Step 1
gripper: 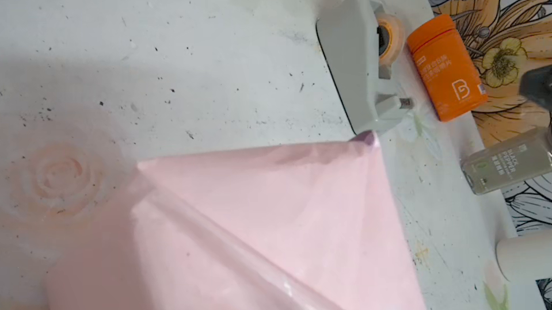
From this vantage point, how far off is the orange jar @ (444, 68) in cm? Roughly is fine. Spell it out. forty-five centimetres
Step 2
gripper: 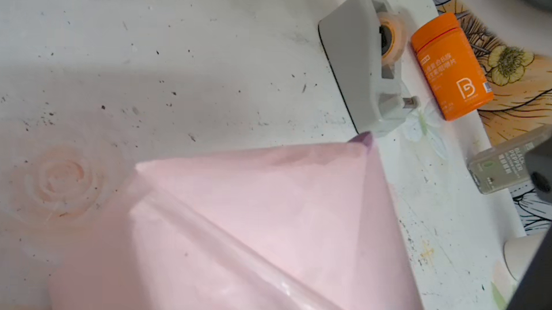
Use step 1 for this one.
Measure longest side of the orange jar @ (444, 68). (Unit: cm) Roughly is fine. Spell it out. eleven centimetres
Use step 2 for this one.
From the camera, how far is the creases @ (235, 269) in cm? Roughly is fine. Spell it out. nine centimetres
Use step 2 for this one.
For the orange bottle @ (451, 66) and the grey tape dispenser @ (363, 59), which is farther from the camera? the orange bottle
